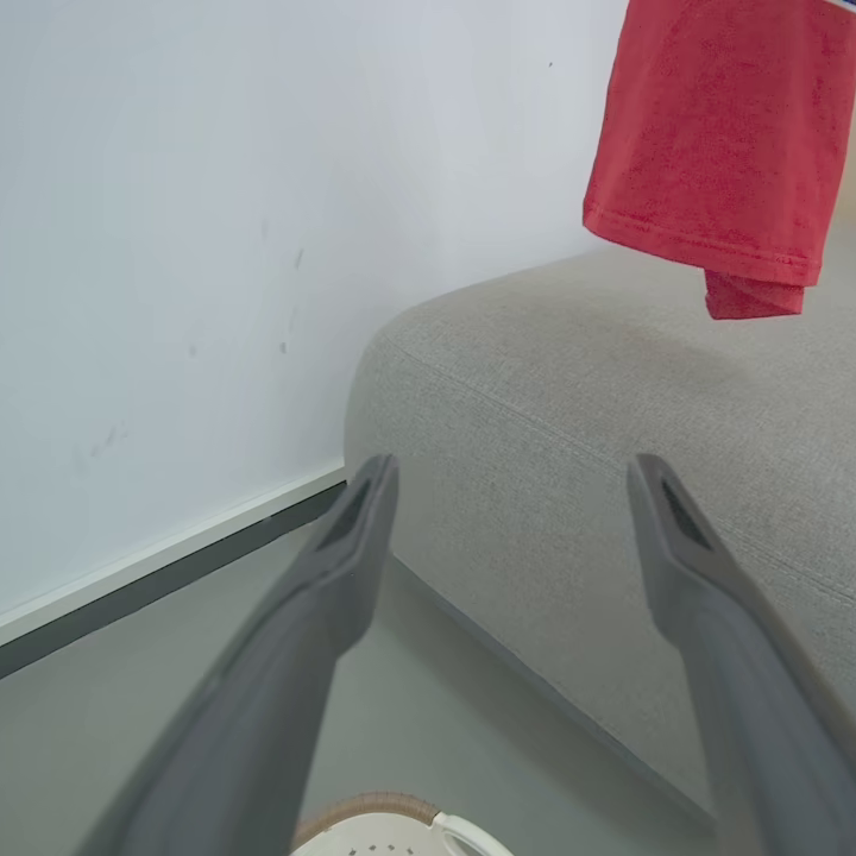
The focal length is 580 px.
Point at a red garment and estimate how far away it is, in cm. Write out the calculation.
Location: (731, 87)
Edges: (604, 120), (840, 169)
Size in the image = sqrt((840 - 604)^2 + (169 - 120)^2) = 241 px
Real size ≈ 14.7 cm
Distance from the camera = focal length * real size / size in the image = 580 * 14.7 / 241 = 35.4 cm
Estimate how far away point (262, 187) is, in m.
0.545
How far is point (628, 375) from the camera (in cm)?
47.6
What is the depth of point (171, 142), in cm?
47.3
